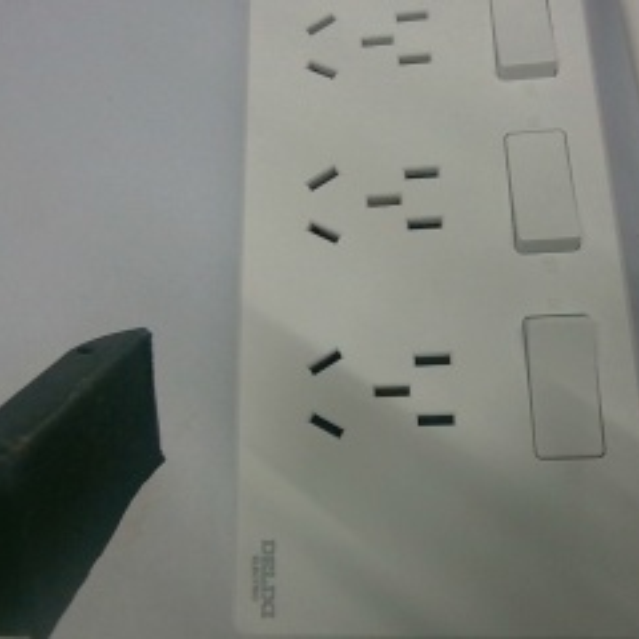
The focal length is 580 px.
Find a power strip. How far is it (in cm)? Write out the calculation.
Pixel: (448, 480)
Edge pixels: (243, 318), (627, 318)
Span in pixels = 627 − 243 = 384 px
Real span ≈ 8.4 cm
Depth = focal length × real span ÷ span in pixels = 580 × 8.4 ÷ 384 = 12.7 cm
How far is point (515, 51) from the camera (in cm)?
13.8
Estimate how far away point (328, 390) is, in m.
0.127
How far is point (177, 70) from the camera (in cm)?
18.4
